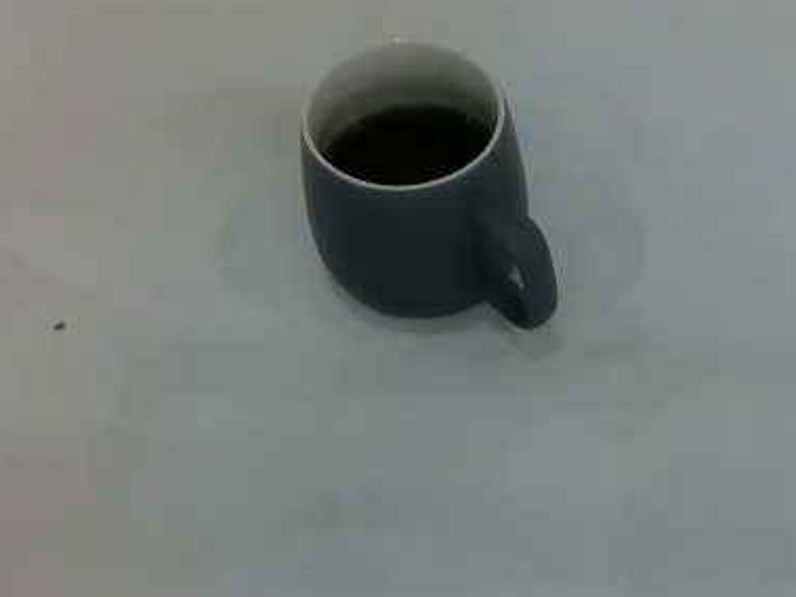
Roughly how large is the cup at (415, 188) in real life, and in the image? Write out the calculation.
Real size ≈ 11.7 cm
Edges: (376, 49), (451, 314)
Size in pixels = sqrt((451 - 376)^2 + (314 - 49)^2) = 275 px
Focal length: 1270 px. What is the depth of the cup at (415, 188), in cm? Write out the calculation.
Depth = focal length * real size / size in pixels = 1270 * 11.7 / 275 = 54.0 cm
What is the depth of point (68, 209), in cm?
59.3
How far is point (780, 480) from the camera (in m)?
0.526
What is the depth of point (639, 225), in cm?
59.1
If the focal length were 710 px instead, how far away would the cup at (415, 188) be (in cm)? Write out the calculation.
Depth = focal length * real size / size in pixels = 710 * 11.7 / 275 = 30.2 cm
